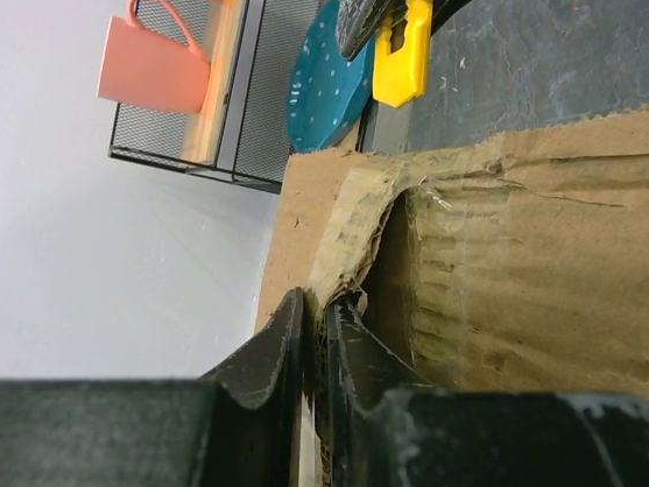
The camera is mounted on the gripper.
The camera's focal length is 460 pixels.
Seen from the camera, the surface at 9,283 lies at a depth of 58 cm.
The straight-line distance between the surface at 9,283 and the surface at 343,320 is 62 cm.
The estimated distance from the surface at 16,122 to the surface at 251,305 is 40 cm.
